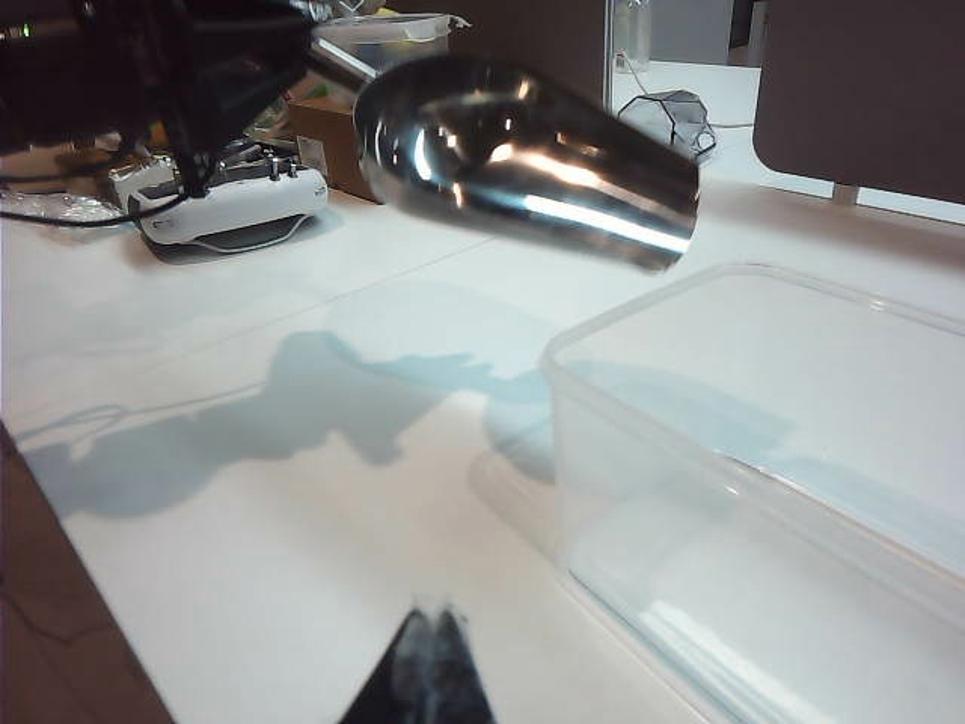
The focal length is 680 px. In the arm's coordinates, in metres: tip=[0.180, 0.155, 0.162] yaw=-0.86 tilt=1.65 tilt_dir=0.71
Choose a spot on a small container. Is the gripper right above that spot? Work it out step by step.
Small container: at (759, 421)
Where the gripper would land: below the picture
Gap right in the picture ~ 0.132 m
Gap up in the picture ~ 0.235 m
Picture right, in the arm's axes = (cos(yaw), sin(yaw)) = (cos(-0.86), sin(-0.86)) = (0.652, -0.758)
Picture up, in the arm's axes = (-sin(yaw), cos(yaw)) = (0.758, 0.652)
Move = gap right * picture right + gap up * picture up = 0.132 * (0.652, -0.758) + 0.235 * (0.758, 0.652) = (0.264, 0.053) m
Target = tip + move = (0.180, 0.155) + (0.264, 0.053) = (0.444, 0.208) m
Length of the move = sqrt(0.264**2 + 0.053**2) = 0.269 m
Lined up (within 0.02 m)? 0.269 >= 0.02, so no
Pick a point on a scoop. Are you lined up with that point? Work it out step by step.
Scoop: at (471, 142)
Where the gripper would land: below the picture
Gap right in the picture ~ 0.000 m
Gap up in the picture ~ 0.208 m
Picture right, in the arm's axes = (cos(yaw), sin(yaw)) = (cos(-0.86), sin(-0.86)) = (0.652, -0.758)
Picture up, in the arm's axes = (-sin(yaw), cos(yaw)) = (0.758, 0.652)
Move = gap right * picture right + gap up * picture up = 0.000 * (0.652, -0.758) + 0.208 * (0.758, 0.652) = (0.158, 0.136) m
Target = tip + move = (0.180, 0.155) + (0.158, 0.136) = (0.338, 0.291) m
Length of the move = sqrt(0.158**2 + 0.136**2) = 0.208 m
Lined up (within 0.02 m)? 0.208 >= 0.02, so no
